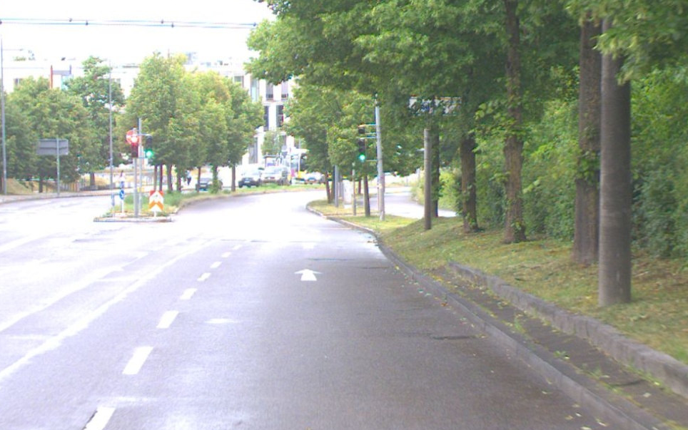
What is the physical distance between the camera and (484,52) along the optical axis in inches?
1781

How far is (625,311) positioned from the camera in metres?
21.3

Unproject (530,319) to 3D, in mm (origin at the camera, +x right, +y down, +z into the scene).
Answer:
(1849, 1030, 24223)

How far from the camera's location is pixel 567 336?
837 inches

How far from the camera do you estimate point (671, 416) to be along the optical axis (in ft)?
47.5

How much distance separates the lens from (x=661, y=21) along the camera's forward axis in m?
17.0

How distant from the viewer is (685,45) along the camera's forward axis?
17.5 metres

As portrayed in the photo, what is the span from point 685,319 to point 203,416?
523 cm

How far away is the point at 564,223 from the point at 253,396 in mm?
23557

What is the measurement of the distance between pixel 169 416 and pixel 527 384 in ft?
11.7

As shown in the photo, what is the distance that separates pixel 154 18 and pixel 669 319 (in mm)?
47784

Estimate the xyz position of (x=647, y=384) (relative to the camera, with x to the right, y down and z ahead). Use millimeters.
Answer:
(2058, 1144, 16539)

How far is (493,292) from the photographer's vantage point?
29.6 metres

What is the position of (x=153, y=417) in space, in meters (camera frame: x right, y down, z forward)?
(-1.25, 1.31, 15.94)

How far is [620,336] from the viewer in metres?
19.4

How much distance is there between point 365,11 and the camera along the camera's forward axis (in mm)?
46790
